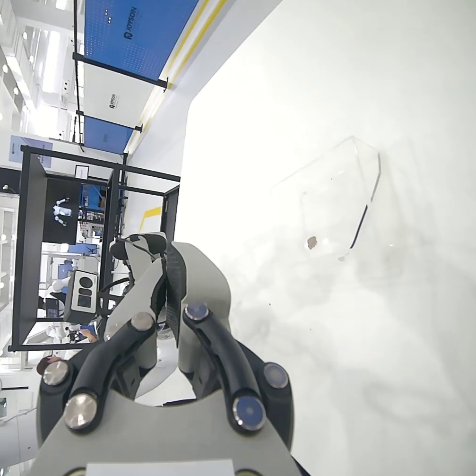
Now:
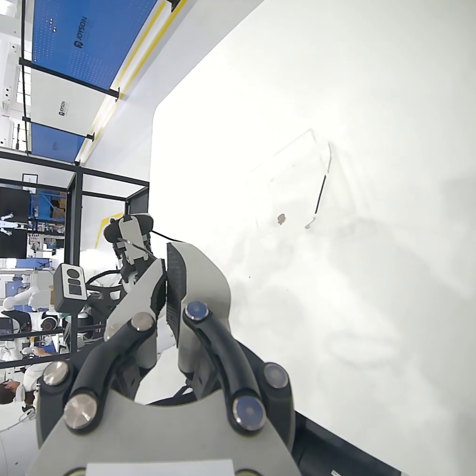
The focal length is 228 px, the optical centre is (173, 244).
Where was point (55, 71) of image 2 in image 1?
[105, 64]
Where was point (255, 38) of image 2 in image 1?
[296, 17]
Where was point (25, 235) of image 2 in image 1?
[76, 223]
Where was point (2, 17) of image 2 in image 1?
[61, 12]
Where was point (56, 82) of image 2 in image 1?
[107, 75]
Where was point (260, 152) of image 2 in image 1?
[293, 157]
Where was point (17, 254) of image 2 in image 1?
[68, 240]
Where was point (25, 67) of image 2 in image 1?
[78, 62]
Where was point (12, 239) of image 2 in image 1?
[63, 226]
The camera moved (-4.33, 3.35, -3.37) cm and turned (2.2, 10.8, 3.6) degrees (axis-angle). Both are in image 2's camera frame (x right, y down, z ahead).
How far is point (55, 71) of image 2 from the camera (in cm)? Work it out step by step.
Match in image 1: (105, 64)
Lens distortion: too large to triangulate
Estimated depth ≈ 273.5 cm
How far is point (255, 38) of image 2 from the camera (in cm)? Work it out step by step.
Match in image 1: (296, 17)
Lens distortion: too large to triangulate
Estimated depth ≈ 35.5 cm
